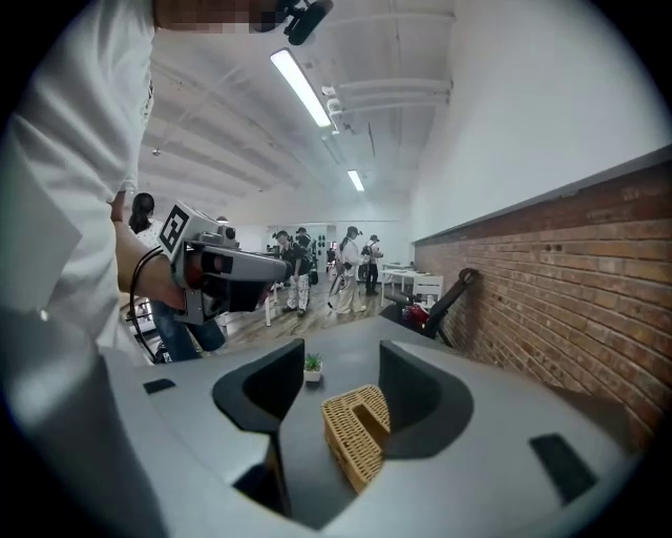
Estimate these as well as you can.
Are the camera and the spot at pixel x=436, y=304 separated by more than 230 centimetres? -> nope
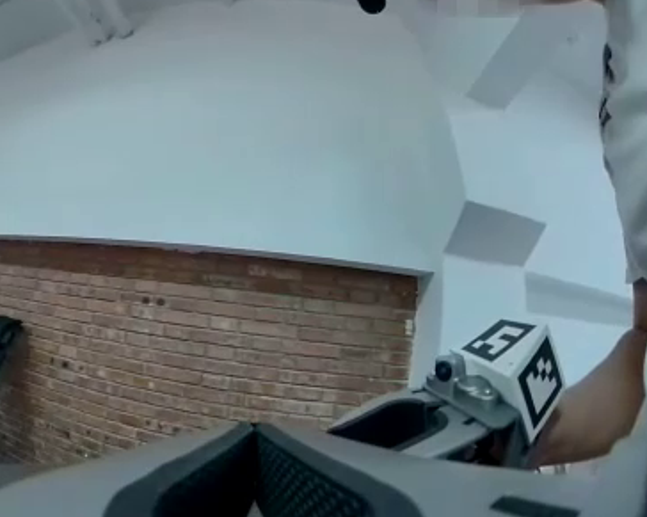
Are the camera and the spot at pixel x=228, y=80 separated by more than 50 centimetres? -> yep
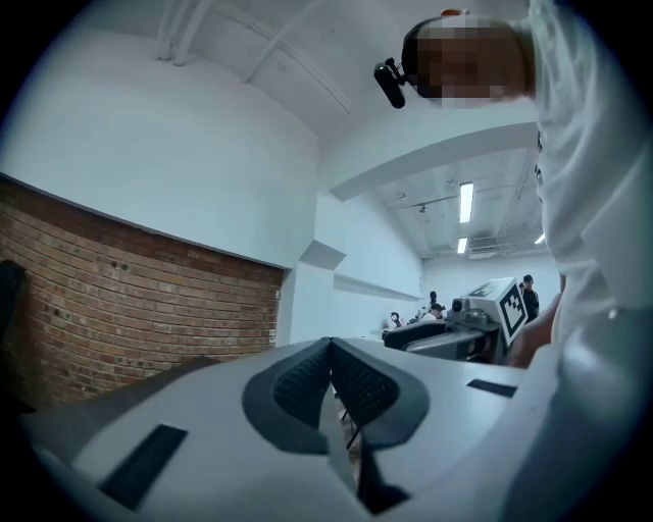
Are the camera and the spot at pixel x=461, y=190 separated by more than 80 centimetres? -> yep
